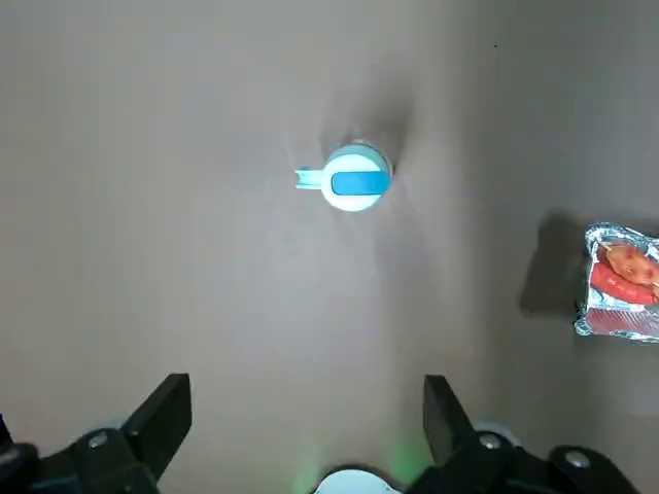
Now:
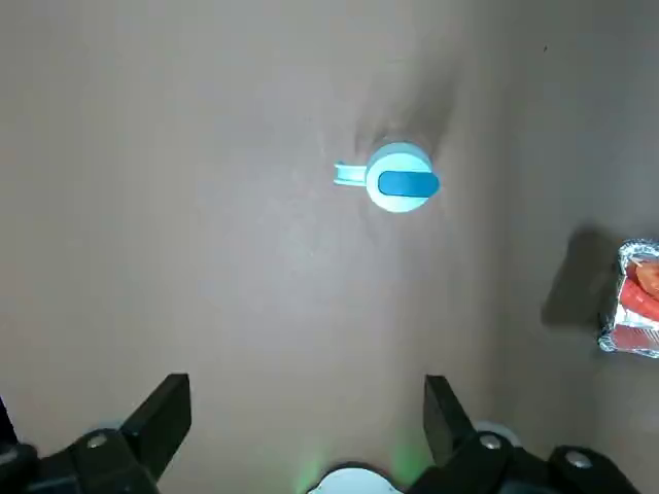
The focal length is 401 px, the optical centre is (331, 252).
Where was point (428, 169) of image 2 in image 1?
[378, 168]
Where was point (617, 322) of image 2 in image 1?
[591, 306]
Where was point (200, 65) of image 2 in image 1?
[169, 84]
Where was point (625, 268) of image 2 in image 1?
[594, 252]
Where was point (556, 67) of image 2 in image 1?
[508, 62]
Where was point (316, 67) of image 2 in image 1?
[279, 78]
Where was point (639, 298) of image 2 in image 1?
[612, 281]
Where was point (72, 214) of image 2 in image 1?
[58, 236]
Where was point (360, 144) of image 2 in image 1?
[328, 149]
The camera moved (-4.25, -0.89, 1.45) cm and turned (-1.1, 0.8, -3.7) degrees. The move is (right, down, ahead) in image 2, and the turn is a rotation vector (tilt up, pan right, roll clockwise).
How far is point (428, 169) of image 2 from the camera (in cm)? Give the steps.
In image 1: (378, 168)
Lens distortion: small
Without the rotation = (378, 168) rotated by (1.1, -0.8, 3.7) degrees = (378, 163)
Parallax in x = 378 - 428 = -50 px
Pixels from centre = 378 - 331 = 47 px
Depth = (focal length * move right - pixels from centre * move ahead) / parallax = (401 * (-4.25) - 47 * 1.45) / (-50) = (-1704.25 - 68.15) / (-50) = -1772.4 / (-50) = 35.4 cm
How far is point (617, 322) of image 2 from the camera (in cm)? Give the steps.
In image 1: (591, 306)
Lens distortion: small
Without the rotation = (591, 306) rotated by (1.1, -0.8, 3.7) degrees = (579, 314)
Parallax in x = 579 - 617 = -38 px
Pixels from centre = 579 - 331 = 248 px
Depth = (focal length * move right - pixels from centre * move ahead) / parallax = (401 * (-4.25) - 248 * 1.45) / (-38) = (-1704.25 - 359.6) / (-38) = -2063.85 / (-38) = 54.3 cm
